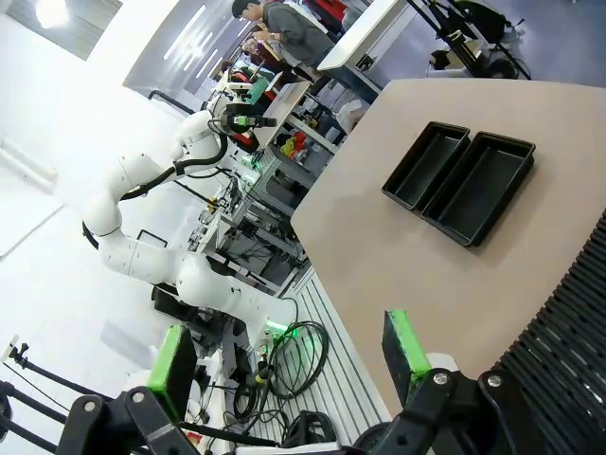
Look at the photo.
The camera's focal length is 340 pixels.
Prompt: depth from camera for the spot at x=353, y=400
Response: ~70.3 centimeters

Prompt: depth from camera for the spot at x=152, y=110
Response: ~358.7 centimeters

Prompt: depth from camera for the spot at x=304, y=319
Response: ~102.9 centimeters

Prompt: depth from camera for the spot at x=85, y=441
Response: ~6.8 centimeters

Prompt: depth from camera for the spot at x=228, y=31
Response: ~581.3 centimeters

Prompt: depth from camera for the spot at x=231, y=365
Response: ~117.2 centimeters

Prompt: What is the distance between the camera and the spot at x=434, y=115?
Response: ~73.4 centimeters

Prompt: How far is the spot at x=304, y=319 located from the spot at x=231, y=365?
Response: ~36.8 centimeters

